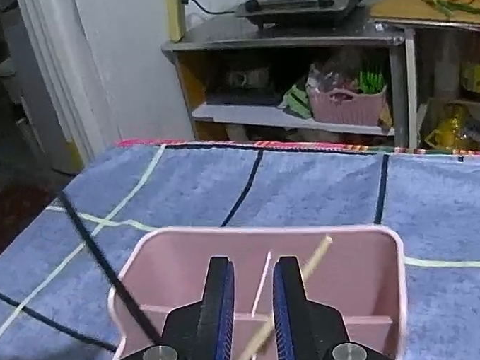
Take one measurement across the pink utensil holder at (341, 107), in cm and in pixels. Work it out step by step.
Actual size ~ 21.1 cm
Opposite edges: (310, 107), (384, 107)
Apparent size = 384 - 310 = 74 px
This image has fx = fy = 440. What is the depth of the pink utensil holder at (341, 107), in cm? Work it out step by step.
Depth = focal length * actual size / apparent size = 440 * 21.1 / 74 = 125.5 cm
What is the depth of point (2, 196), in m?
2.09
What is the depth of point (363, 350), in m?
0.08
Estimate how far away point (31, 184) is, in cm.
214.1
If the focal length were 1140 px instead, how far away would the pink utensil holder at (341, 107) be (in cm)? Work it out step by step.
Depth = focal length * actual size / apparent size = 1140 * 21.1 / 74 = 325.1 cm
